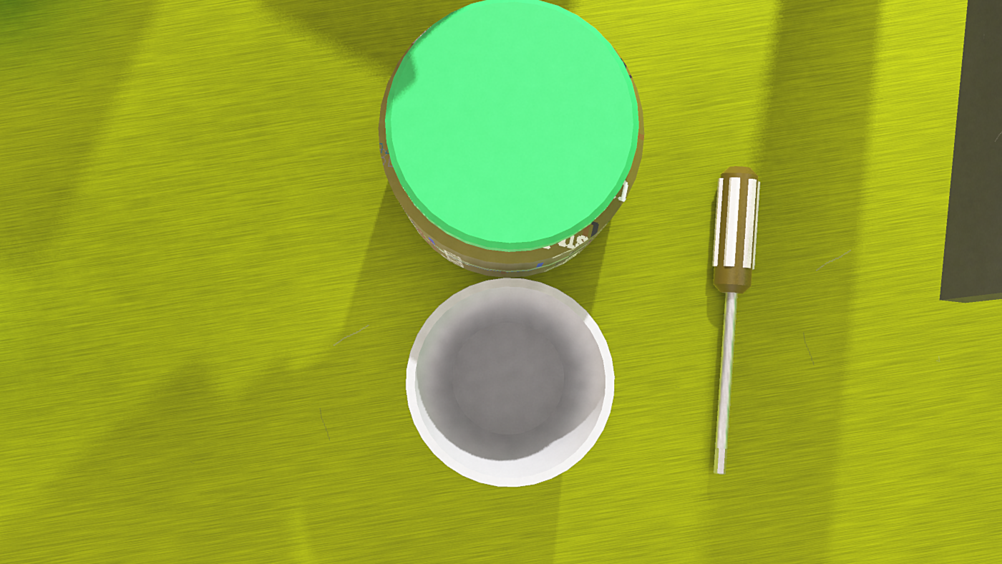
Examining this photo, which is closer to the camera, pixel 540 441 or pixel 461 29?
pixel 461 29

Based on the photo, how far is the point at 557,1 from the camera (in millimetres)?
610

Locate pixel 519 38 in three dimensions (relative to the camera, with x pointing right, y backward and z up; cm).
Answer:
(0.6, -49.0, 7.9)

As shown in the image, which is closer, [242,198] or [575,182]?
[575,182]

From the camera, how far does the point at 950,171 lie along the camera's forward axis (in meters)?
0.607

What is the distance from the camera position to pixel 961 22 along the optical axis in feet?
2.002

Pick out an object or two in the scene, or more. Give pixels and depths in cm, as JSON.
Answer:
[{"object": "screwdriver", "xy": [732, 276], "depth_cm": 59.0}]

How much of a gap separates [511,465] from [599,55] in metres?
0.150

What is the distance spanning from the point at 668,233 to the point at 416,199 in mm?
151

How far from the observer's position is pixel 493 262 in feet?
1.663

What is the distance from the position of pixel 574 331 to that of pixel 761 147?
0.122 metres

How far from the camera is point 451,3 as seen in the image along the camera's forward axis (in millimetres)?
610

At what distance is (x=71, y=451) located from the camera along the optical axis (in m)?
0.600

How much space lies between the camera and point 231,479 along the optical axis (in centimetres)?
60.0

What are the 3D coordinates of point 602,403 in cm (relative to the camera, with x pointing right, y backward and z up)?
(3.5, -52.2, -4.2)

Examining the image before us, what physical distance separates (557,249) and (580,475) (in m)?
0.131

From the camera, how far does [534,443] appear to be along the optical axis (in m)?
0.571
